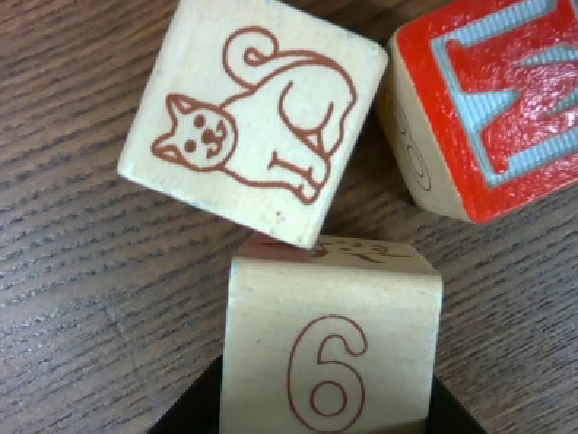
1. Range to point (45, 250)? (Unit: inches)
I'd estimate 3.9 in.
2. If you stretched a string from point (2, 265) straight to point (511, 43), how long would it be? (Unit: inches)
Estimated: 4.0 in.
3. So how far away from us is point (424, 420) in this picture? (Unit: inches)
Its depth is about 2.7 in.
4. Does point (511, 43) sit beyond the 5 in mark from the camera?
Nope
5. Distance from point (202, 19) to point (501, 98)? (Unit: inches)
roughly 1.7 in
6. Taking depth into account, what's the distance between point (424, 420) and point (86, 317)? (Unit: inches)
About 2.7 in apart.
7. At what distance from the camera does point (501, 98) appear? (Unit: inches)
Roughly 2.5 in.
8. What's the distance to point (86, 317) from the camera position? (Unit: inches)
Roughly 3.9 in.
